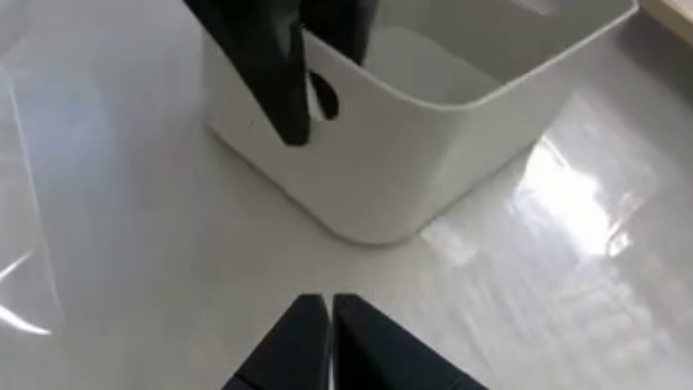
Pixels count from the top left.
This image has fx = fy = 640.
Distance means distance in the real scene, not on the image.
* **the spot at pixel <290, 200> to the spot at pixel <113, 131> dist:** 9.1 centimeters
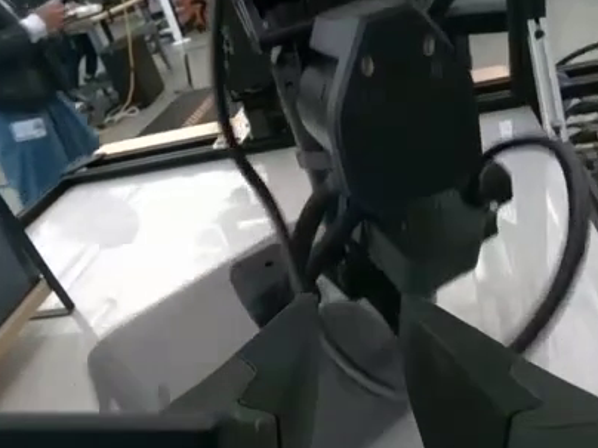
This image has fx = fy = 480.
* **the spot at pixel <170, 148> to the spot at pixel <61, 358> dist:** 43.2 centimeters
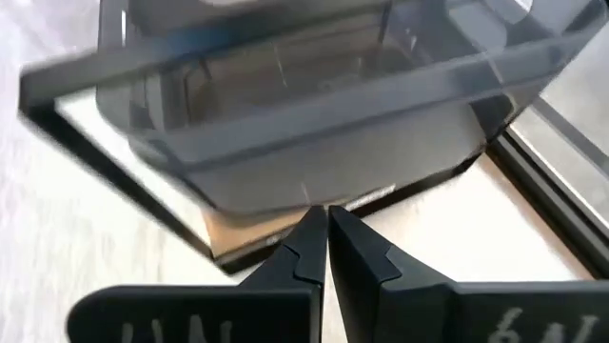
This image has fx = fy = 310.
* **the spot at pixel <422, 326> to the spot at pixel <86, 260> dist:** 25.6 centimeters
